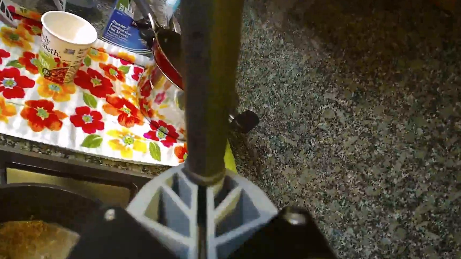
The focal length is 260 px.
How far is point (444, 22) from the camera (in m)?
0.337
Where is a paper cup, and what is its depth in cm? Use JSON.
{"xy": [62, 43], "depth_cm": 37.5}
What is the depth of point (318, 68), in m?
0.520
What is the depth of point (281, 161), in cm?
52.6
